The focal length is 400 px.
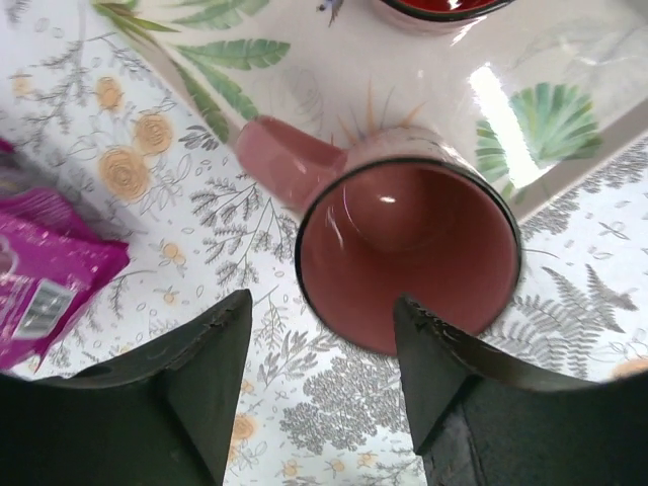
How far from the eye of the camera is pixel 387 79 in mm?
236

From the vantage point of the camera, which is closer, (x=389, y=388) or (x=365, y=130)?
(x=365, y=130)

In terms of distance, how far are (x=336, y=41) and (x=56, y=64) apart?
0.195 meters

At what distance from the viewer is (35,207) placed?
25.7 cm

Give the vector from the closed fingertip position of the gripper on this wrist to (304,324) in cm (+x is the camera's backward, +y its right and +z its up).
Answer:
(-16.4, -1.5, -4.2)

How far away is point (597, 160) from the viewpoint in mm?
224

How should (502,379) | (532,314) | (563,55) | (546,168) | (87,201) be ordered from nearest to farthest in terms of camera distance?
1. (502,379)
2. (563,55)
3. (546,168)
4. (532,314)
5. (87,201)

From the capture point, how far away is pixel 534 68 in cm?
22.2

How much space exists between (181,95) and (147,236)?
11.6 cm

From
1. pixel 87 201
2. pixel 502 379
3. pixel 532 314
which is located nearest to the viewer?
pixel 502 379

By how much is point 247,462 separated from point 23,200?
29.4 cm

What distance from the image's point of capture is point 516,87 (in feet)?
0.745

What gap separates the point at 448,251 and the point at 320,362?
0.159m

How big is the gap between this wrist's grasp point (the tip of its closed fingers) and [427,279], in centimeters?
8.4

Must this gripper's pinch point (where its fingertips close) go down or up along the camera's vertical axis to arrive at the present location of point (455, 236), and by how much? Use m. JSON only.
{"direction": "up", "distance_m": 0.025}

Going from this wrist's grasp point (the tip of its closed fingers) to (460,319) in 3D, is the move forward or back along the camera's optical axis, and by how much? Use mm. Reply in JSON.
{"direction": "forward", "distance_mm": 23}

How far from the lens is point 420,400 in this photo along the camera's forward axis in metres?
0.105

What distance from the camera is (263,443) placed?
0.366 metres

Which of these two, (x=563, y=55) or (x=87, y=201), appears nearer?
(x=563, y=55)

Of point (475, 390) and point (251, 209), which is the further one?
point (251, 209)

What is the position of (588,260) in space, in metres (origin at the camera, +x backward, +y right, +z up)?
(-0.263, 0.177, -0.009)

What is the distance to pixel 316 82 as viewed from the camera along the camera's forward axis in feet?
0.796

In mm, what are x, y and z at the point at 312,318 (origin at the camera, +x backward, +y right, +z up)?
(-310, -10, -56)

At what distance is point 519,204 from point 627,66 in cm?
9.1

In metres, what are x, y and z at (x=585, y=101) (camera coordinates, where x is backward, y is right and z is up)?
(-0.225, 0.150, 0.084)

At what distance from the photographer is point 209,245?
300mm

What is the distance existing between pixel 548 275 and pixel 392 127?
14.9 cm
